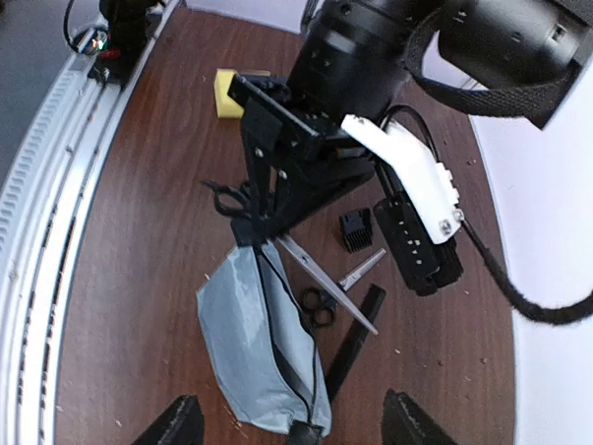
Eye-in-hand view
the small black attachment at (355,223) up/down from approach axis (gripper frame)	80 millimetres down.
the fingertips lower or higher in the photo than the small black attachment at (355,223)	Lower.
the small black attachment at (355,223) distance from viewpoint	448 millimetres.
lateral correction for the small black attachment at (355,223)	Right.
